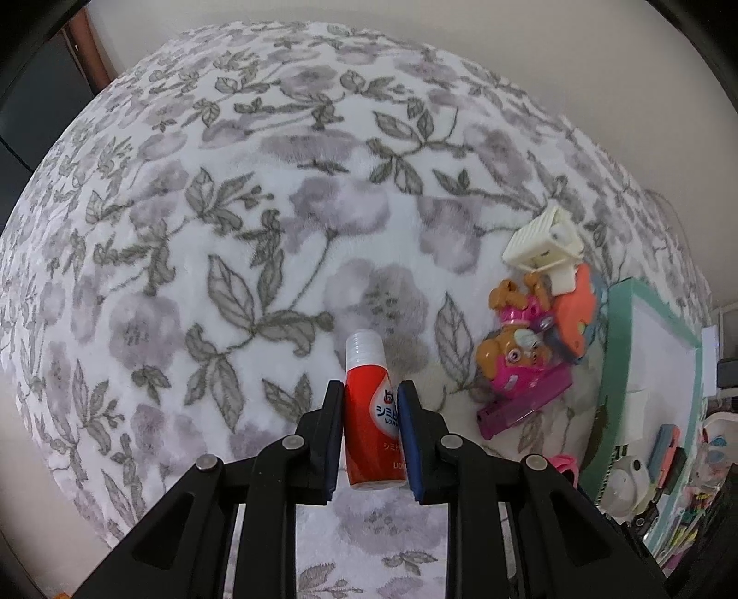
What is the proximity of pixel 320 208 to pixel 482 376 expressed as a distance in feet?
0.502

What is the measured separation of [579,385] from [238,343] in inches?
9.66

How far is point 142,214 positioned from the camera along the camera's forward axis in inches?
6.67

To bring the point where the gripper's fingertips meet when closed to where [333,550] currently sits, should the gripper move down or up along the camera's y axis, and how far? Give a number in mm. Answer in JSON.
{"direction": "down", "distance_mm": 115}

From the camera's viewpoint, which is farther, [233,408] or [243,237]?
[243,237]

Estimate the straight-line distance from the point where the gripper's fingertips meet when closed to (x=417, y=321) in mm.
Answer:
59

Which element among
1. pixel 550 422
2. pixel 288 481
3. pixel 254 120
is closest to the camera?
pixel 288 481

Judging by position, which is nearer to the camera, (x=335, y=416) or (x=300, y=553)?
(x=335, y=416)

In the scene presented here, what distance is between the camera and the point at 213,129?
0.634ft

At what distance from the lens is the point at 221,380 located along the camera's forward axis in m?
0.152

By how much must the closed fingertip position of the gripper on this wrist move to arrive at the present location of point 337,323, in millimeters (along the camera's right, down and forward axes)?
(-17, -31, 35)

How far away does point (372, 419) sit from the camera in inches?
3.97

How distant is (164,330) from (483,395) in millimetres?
213

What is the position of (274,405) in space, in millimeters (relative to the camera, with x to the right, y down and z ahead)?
(-54, 51, 153)

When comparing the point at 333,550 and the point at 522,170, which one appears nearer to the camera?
the point at 333,550

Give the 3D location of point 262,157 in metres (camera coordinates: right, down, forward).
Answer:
(-0.082, -0.124, 0.185)

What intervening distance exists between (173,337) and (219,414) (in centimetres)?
5.9

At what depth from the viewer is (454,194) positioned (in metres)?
0.192

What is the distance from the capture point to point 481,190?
19.5 cm

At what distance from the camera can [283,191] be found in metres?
0.181

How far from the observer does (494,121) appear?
220 millimetres

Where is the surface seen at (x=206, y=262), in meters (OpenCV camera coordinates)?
(-0.108, -0.036, 0.166)

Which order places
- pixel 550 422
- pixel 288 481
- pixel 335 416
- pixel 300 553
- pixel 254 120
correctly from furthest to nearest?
pixel 254 120 > pixel 550 422 > pixel 300 553 > pixel 335 416 > pixel 288 481

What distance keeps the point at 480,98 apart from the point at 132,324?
395 mm

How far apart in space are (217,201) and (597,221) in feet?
1.133

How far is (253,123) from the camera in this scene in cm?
19.7

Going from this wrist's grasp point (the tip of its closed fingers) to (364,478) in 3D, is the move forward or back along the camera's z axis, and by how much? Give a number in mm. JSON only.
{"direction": "back", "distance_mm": 41}
